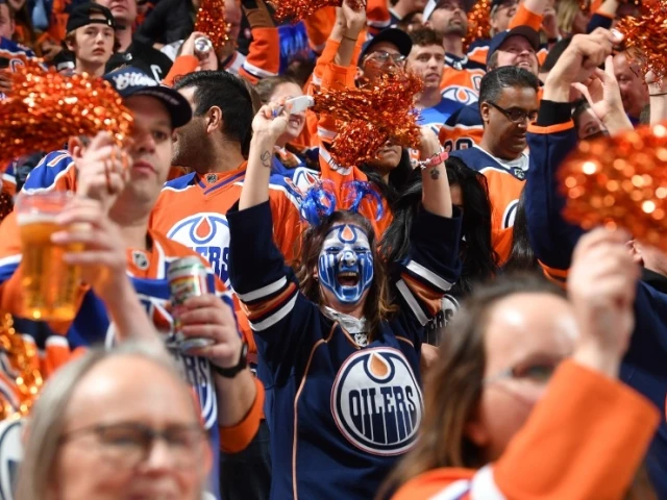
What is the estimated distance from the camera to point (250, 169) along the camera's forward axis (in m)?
4.01

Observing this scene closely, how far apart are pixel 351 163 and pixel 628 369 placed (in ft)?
5.11

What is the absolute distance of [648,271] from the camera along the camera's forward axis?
13.1ft

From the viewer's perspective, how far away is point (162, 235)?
3264mm

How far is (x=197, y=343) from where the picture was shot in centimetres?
288

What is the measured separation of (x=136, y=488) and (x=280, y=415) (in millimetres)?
2256

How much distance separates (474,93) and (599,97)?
394 cm

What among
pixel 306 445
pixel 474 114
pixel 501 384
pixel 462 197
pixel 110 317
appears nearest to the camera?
pixel 501 384

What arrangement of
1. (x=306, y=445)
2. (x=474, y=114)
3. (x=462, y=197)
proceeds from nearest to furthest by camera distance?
(x=306, y=445), (x=462, y=197), (x=474, y=114)

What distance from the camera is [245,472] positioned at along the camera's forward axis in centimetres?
506

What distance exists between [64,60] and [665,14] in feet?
13.8

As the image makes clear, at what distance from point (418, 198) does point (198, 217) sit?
33.1 inches

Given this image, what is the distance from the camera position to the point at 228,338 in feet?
9.59

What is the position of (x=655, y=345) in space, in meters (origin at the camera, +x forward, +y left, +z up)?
(3.72, -0.92, -0.27)

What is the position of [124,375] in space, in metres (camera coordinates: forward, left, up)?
(2.05, 0.33, -0.20)

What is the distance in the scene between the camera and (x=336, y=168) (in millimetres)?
5504

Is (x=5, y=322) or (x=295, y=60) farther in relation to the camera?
(x=295, y=60)

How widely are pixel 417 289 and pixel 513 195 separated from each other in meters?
1.27

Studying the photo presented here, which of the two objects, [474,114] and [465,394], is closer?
[465,394]

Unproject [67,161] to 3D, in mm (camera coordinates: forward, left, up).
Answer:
(5102, 1041, 344)

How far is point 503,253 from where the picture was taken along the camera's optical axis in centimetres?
536

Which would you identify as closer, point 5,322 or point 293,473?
point 5,322

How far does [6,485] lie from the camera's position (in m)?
2.61
